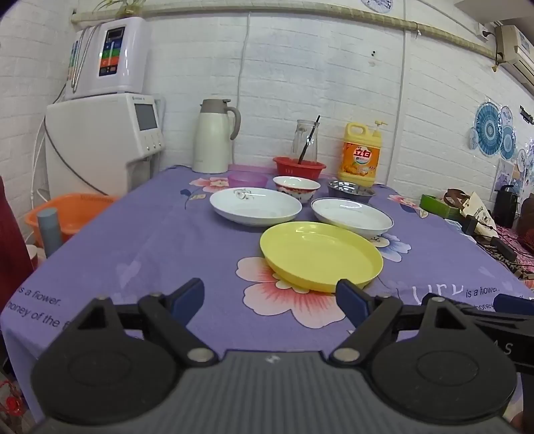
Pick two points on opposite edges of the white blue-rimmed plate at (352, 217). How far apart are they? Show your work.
Physical span ≈ 17.2 cm
Edges: (312, 202), (389, 229)
Apparent span = √((389 - 312)² + (229 - 202)²) = 82 px
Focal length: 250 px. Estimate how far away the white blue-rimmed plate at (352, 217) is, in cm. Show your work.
Depth = focal length × physical span / apparent span = 250 × 17.2 / 82 = 52.4 cm
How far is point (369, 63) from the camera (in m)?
0.822
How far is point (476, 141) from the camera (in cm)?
96.8
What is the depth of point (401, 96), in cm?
87.8
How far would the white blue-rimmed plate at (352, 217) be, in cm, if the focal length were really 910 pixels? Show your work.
Depth = focal length × physical span / apparent span = 910 × 17.2 / 82 = 190.9 cm
